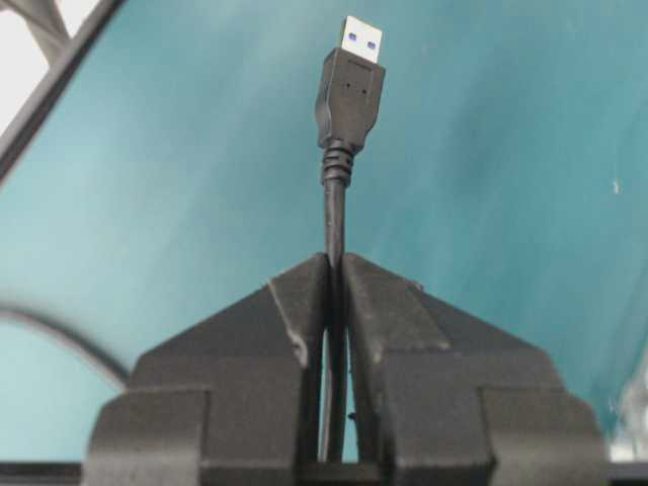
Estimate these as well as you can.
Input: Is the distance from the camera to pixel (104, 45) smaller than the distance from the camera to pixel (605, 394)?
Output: no
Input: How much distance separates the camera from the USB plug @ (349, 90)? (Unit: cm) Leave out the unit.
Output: 14.7
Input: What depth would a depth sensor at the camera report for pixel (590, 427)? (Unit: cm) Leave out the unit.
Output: 7.8
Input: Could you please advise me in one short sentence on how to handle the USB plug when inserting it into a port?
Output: Please line it up with the port the right way round and push it in gently, without forcing it.
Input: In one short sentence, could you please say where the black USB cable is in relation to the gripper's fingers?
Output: The black USB cable is between the gripper's two fingers.
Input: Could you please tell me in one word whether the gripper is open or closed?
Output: Closed
